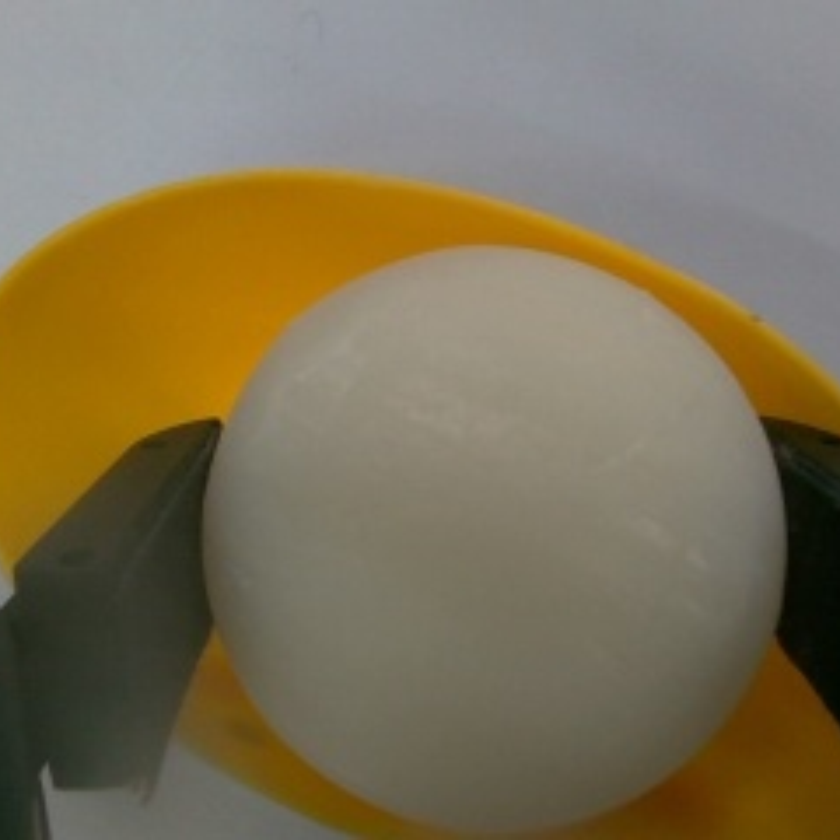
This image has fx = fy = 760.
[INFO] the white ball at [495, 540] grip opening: 6.0 cm
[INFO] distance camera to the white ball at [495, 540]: 7.4 cm
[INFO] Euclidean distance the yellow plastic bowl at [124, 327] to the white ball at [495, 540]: 6.9 cm
